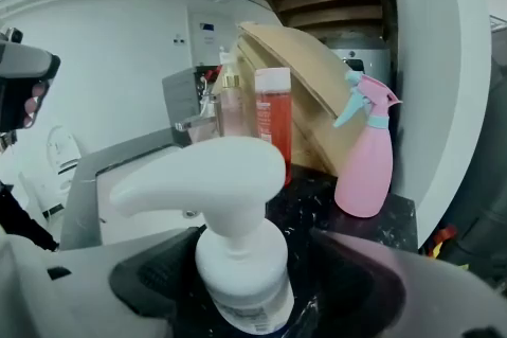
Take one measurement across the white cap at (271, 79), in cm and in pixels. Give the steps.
Actual span: about 5.4 cm
Edges: (255, 79), (290, 79)
Span in the image = 290 - 255 = 35 px
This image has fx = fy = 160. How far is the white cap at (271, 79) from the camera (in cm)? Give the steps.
Distance from the camera = focal length * actual span / span in the image = 160 * 5.4 / 35 = 24.7 cm
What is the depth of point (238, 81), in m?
0.343
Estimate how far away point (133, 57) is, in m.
1.675
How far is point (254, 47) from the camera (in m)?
0.293
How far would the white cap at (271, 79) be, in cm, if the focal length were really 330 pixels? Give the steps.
Distance from the camera = focal length * actual span / span in the image = 330 * 5.4 / 35 = 50.9 cm
